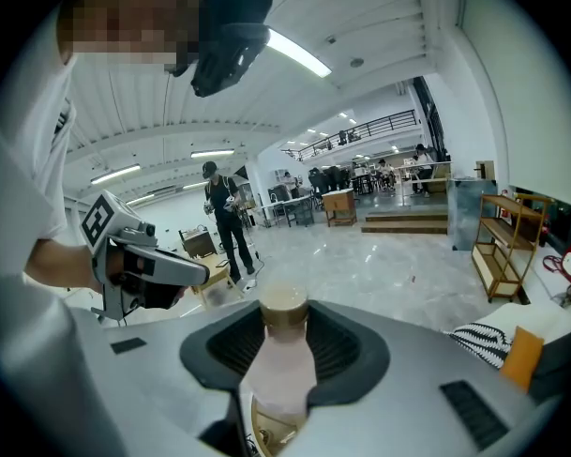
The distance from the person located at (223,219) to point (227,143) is 9.6ft.
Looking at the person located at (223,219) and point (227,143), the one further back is point (227,143).
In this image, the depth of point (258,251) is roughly 9.5ft.
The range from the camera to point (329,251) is 6.7ft.
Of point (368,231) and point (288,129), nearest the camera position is point (368,231).
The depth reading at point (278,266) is 6.7ft.
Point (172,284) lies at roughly 0.4ft from the camera.
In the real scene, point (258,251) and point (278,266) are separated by 3.3ft, point to point.
